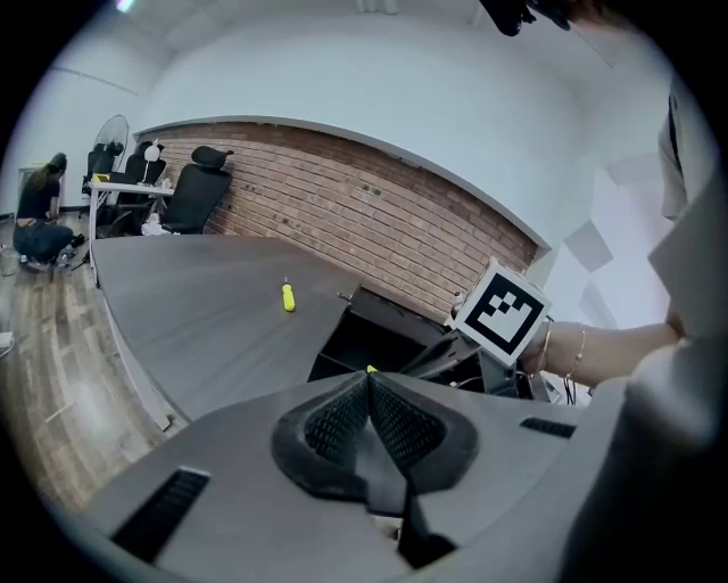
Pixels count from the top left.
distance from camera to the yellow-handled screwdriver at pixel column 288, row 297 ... 32.3 cm
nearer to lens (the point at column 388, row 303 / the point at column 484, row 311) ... The point at column 484, row 311
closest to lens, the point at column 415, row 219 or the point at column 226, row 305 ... The point at column 226, row 305
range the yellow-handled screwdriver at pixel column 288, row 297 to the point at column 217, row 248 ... 31.8 cm
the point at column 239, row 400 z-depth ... 12.8 cm
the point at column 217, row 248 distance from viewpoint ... 40.2 cm
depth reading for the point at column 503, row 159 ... 62.5 cm
